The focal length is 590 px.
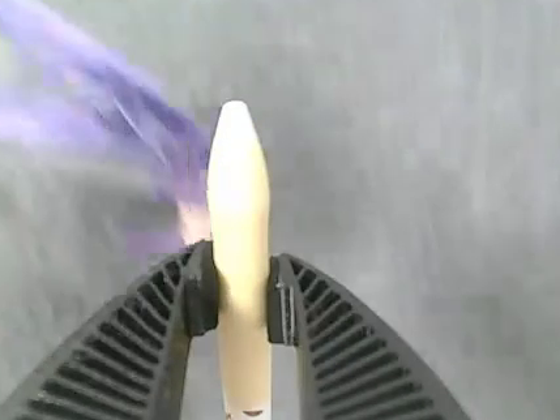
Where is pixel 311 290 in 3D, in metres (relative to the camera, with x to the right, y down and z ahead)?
(0.006, 0.016, 0.121)

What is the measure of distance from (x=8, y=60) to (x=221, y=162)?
0.307 m

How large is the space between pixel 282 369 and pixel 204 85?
0.586 ft

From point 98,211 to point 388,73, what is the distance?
20.4cm

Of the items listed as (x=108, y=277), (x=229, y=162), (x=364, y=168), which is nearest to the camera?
(x=229, y=162)

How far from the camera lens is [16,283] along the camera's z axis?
1.051ft

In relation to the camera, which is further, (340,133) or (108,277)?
(340,133)

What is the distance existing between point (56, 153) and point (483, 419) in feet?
0.918

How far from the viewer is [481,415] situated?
0.320 m

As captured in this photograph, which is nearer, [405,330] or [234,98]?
[405,330]

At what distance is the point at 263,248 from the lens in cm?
12.3

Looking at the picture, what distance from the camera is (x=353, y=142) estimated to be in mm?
367

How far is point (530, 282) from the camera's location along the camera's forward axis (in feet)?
1.143

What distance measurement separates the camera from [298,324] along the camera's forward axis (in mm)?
115

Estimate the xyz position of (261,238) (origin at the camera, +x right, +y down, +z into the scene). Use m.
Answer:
(-0.004, 0.006, 0.121)

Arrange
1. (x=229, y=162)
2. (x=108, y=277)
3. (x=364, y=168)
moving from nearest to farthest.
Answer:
(x=229, y=162) < (x=108, y=277) < (x=364, y=168)

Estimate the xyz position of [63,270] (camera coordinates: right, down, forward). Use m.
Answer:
(-0.118, 0.033, 0.325)

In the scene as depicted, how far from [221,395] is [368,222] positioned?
0.127 meters

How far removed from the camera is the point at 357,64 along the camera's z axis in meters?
0.385

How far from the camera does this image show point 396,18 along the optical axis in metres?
0.400

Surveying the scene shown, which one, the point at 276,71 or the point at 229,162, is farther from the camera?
the point at 276,71

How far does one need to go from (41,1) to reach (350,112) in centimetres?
21.3

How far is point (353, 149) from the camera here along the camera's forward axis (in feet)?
1.199
